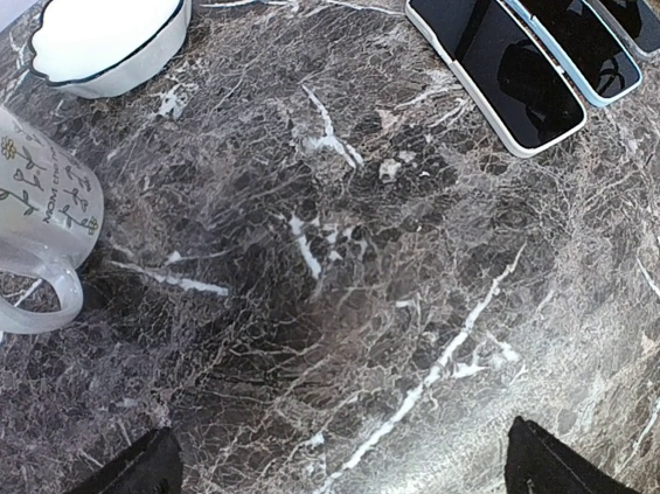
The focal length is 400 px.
(1) Can you tell me how I should move the hand, sideways, vertically and forward or back, to get to the white scalloped bowl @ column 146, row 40? Use mm. Reply in plain English.
Solution: For the tool tip to get to the white scalloped bowl, move it 126 mm left, 117 mm up and 190 mm forward.
(2) Vertically, in the gripper's view, how far is the phone case @ column 522, row 152 from the jaws' center line? Use mm. Reply in plain English.
Solution: Looking through the wrist camera, the vertical separation between the gripper's forward line and the phone case @ column 522, row 152 is 43 mm up.
(3) how far ahead along the gripper direction is the phone case @ column 522, row 152
Use mm. Reply in plain English.
Solution: The fingertips would draw even with the phone case @ column 522, row 152 after a forward move of 179 mm.
(4) Give the lateral move that would center the gripper on the phone case @ column 522, row 152. Use mm. Reply in plain English.
Solution: Compared with the fingertips, the phone case @ column 522, row 152 sits off to the side by 119 mm right.
